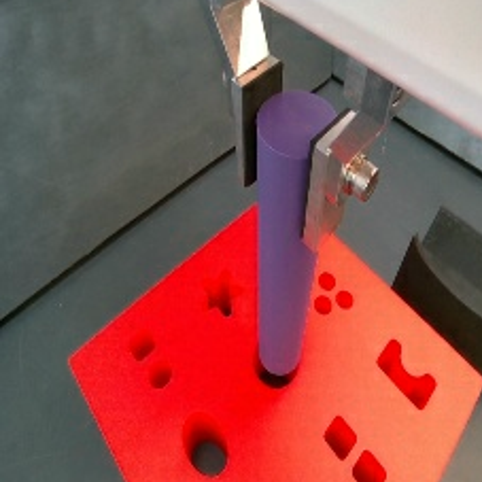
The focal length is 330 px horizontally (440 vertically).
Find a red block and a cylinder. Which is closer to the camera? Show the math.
Red block: at (376, 406), depth ≈ 24.5 cm
Cylinder: at (287, 124), depth ≈ 13.4 cm
Depths: 13.4 < 24.5
Closer to the camera: cylinder
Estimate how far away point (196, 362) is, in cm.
25.5
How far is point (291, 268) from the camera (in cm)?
16.8
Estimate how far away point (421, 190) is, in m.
0.440
